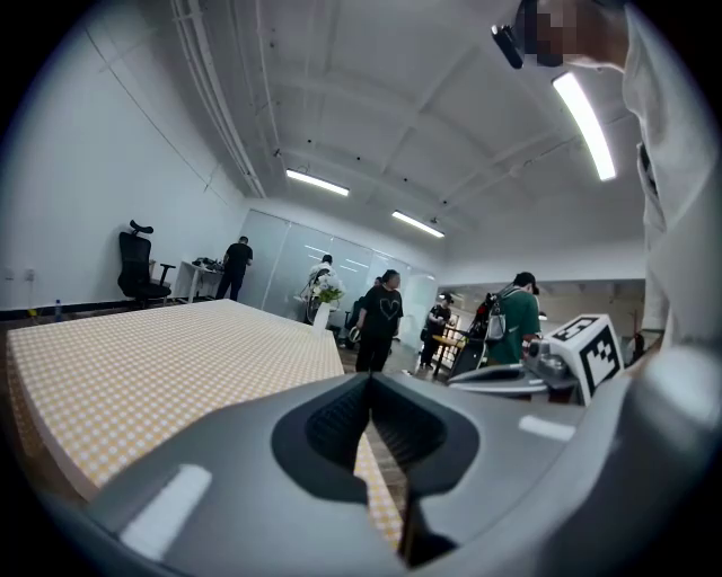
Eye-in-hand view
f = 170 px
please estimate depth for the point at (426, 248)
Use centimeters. 470.4
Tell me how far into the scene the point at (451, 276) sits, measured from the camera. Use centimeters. 437.4
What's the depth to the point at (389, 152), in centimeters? 258.1
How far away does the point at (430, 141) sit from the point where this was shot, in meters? 2.188
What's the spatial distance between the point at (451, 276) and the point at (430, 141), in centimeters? 331.2
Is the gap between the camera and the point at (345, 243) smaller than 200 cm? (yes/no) no
